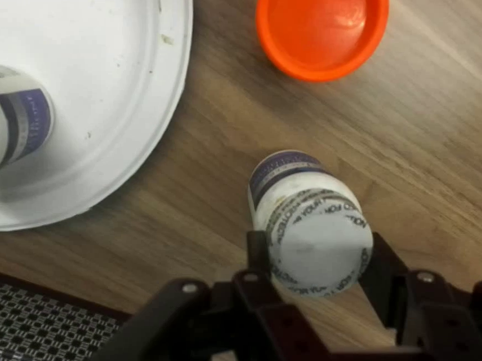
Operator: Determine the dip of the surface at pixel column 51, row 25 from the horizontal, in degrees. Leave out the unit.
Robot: 2
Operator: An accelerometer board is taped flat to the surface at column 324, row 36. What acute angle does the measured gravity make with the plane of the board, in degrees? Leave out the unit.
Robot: 88
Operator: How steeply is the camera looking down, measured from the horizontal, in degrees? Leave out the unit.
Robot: 75
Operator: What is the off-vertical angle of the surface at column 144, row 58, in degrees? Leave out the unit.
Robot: 40
